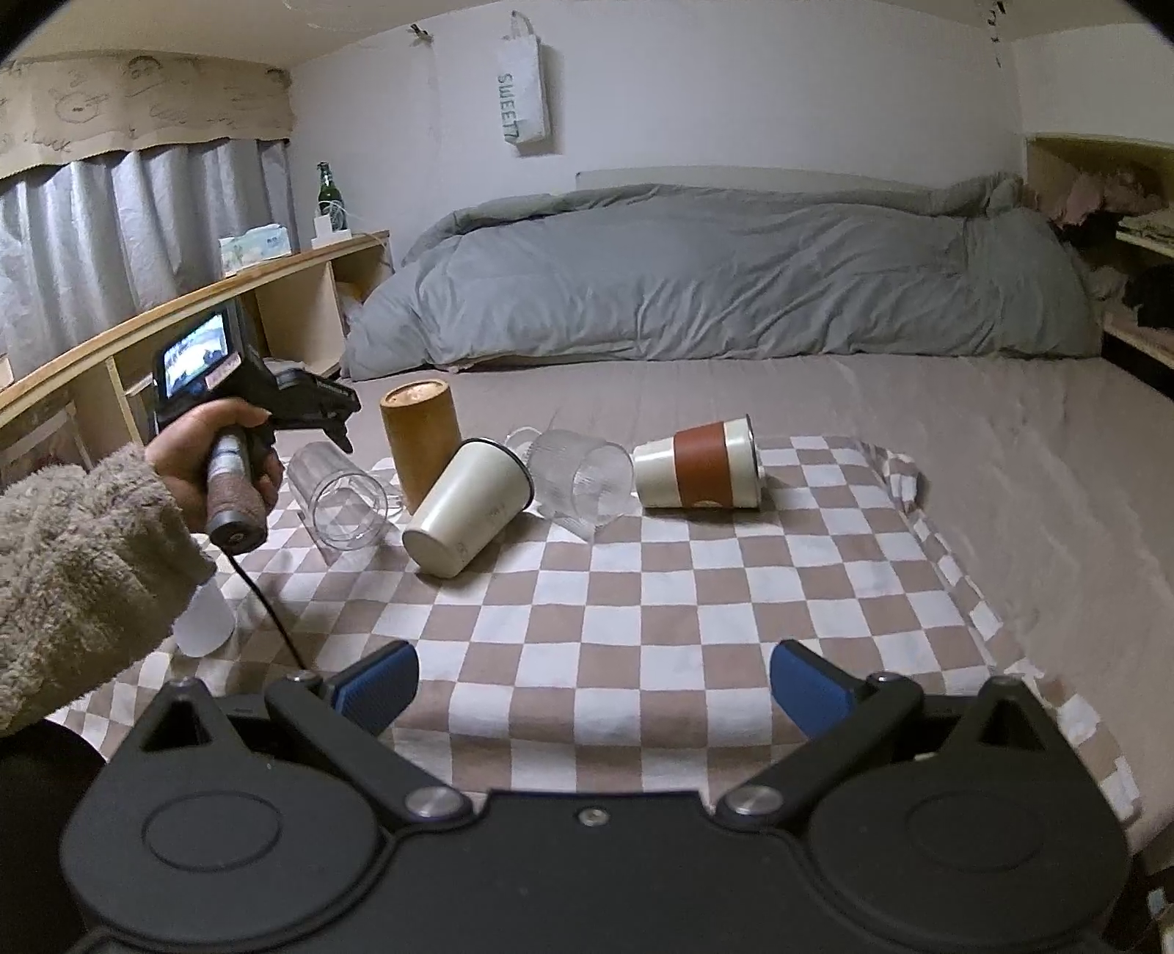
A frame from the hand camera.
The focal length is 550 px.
Operator: Were the wrist camera rolled upside down about its lens axis, would the cream cup @ (470, 507) show up to the left or right of the cream-and-brown cup @ (698, 467)?
(a) right
(b) left
Robot: (a)
Operator: Which way would a fan aimed from the cream-and-brown cup @ (698, 467) at the cream cup @ (470, 507) push the air, right or left as seen by the camera?
(a) left
(b) right
Robot: (a)
